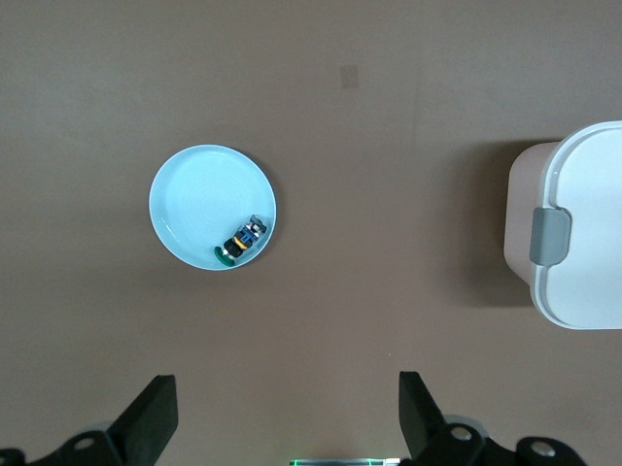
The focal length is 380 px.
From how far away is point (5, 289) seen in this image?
0.603 m

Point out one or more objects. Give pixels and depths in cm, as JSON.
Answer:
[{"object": "box", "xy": [583, 234], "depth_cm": 40.6}, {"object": "blue plate", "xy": [186, 208], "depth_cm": 56.5}]

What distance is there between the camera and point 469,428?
0.104m

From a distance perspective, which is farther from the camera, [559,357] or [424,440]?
[559,357]

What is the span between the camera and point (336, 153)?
54.3cm

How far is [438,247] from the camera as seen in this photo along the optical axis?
0.574 metres

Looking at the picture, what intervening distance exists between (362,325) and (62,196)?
19.87 inches

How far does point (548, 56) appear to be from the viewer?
1.666ft

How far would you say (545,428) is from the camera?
64.7cm

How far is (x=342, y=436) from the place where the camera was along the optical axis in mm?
658

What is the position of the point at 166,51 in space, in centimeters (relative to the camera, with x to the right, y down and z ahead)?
(-20.3, -25.6, 51.5)

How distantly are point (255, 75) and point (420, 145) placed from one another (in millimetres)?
252

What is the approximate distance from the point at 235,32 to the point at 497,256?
19.67 inches

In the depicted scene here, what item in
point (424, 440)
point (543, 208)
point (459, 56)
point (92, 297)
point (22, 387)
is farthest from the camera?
point (22, 387)

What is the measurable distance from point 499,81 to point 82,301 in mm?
714

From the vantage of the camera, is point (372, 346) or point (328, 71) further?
point (372, 346)

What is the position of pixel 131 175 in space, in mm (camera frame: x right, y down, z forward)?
(-271, -92, 556)

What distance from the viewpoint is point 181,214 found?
1.863ft
